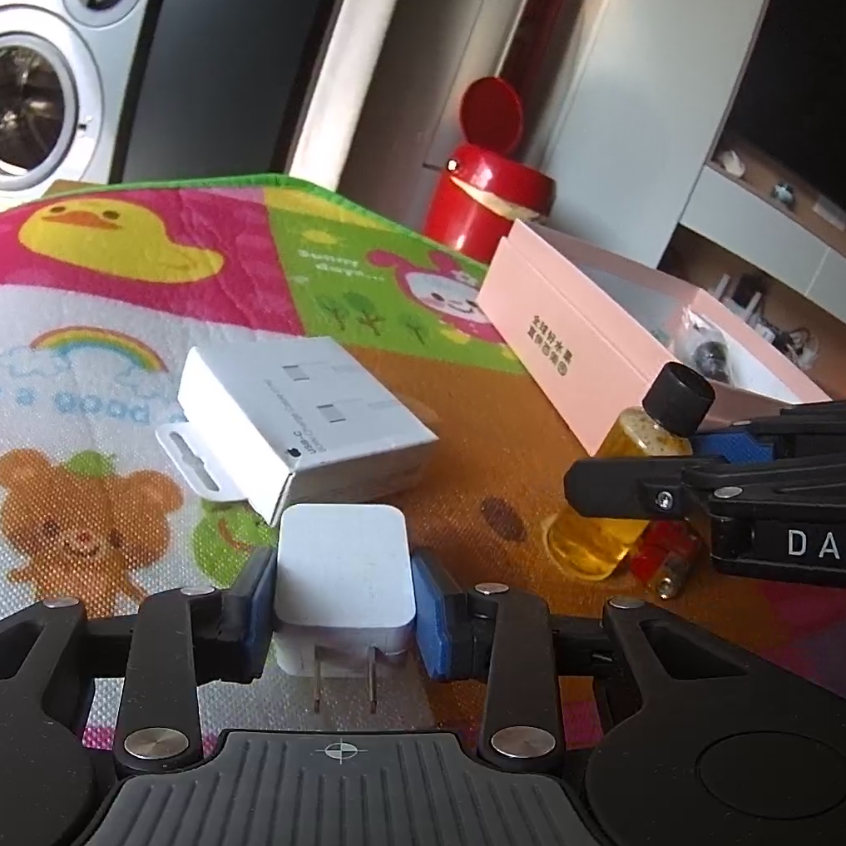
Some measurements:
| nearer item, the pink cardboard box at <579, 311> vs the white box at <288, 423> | white box |
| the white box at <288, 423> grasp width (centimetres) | 9.1 |
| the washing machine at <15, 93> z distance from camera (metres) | 1.189 |
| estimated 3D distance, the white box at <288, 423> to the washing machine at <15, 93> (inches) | 57.2 |
